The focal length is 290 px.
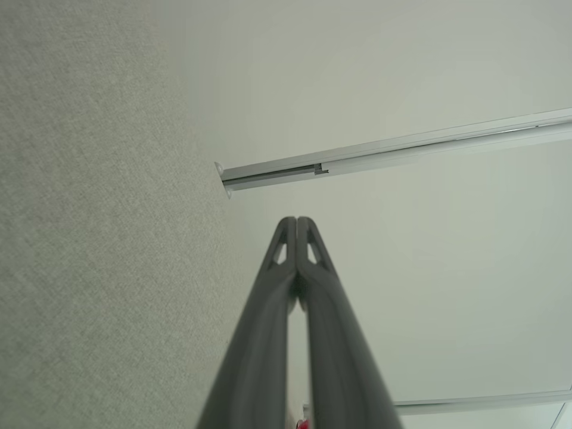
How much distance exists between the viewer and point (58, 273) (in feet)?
0.566

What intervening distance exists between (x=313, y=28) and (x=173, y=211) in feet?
1.645

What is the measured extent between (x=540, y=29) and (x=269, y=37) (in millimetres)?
546

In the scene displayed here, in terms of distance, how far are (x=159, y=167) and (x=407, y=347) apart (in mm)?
1031

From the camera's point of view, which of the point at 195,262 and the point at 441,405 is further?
the point at 441,405

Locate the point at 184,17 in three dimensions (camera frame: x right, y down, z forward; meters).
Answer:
(-0.210, -0.408, 0.592)

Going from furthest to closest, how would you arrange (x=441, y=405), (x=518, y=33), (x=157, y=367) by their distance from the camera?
1. (x=441, y=405)
2. (x=518, y=33)
3. (x=157, y=367)

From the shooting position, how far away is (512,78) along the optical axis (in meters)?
0.568

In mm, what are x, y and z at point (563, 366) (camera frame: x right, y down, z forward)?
(986, 545, 960)

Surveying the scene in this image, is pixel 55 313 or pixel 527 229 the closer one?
pixel 55 313

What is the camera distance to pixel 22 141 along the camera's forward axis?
0.536 feet

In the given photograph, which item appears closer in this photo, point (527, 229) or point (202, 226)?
point (202, 226)

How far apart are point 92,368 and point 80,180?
11.9cm

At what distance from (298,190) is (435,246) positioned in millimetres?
411

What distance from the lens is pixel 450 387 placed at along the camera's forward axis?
108.0 cm

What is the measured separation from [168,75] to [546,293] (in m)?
1.109

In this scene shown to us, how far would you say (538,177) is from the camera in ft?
2.147

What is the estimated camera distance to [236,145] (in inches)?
28.31

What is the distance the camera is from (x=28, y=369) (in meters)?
0.152

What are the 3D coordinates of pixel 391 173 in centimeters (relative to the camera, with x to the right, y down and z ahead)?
(26.3, -10.4, 71.0)

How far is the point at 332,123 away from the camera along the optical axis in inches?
26.24

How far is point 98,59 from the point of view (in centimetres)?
22.7

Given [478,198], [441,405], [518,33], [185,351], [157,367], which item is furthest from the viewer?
[441,405]
